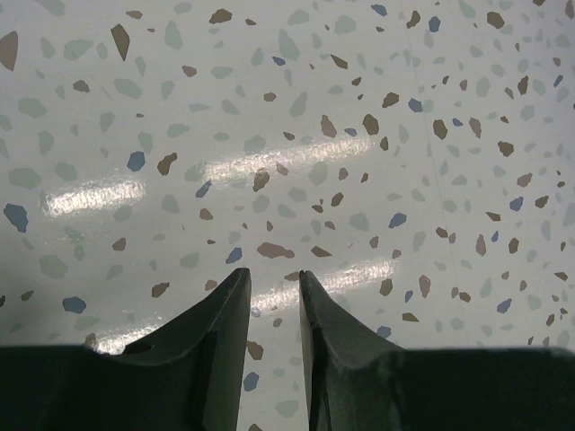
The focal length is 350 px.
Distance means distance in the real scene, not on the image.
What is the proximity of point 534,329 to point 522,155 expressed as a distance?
0.177 meters

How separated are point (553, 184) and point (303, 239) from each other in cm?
27.6

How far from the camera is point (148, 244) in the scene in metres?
0.265

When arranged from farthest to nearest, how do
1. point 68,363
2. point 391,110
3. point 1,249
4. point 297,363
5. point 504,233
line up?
point 504,233, point 391,110, point 297,363, point 1,249, point 68,363

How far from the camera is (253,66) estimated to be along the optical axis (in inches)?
11.21

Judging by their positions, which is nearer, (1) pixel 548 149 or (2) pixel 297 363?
(2) pixel 297 363

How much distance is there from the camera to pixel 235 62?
0.281 metres

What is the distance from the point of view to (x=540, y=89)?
14.02 inches

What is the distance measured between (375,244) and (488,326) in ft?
0.479

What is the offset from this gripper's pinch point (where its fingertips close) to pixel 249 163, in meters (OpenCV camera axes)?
(-0.027, -0.069, 0.135)

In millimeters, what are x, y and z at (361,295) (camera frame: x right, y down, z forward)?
(60, 68, 307)

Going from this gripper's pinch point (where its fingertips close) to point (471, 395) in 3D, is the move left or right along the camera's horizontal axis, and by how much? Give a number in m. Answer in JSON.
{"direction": "right", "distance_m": 0.024}

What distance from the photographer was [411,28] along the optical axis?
0.320 m

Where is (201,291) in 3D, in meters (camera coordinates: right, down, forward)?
(-0.072, 0.057, 0.274)

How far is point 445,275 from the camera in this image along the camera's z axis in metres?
0.328

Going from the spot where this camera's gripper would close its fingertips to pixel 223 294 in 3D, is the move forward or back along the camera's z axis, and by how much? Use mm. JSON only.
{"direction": "back", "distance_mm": 38}

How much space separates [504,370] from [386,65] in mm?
327

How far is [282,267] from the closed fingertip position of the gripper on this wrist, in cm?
14.3

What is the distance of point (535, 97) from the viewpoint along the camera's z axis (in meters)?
0.354

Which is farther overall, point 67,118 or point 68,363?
point 67,118

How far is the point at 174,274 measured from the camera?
26.9cm

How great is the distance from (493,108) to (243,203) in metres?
0.263

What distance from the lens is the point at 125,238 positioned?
0.261m

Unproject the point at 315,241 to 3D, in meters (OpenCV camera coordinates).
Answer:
(0.019, 0.020, 0.297)

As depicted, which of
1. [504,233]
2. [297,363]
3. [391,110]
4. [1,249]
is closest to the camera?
[1,249]

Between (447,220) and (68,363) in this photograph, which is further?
(447,220)

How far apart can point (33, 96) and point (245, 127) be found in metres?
0.151
